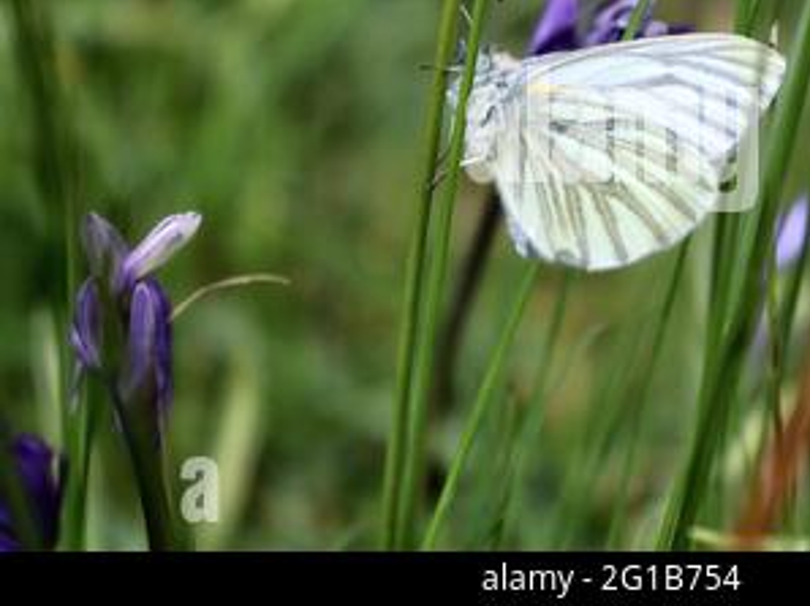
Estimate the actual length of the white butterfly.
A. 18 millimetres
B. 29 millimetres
B.
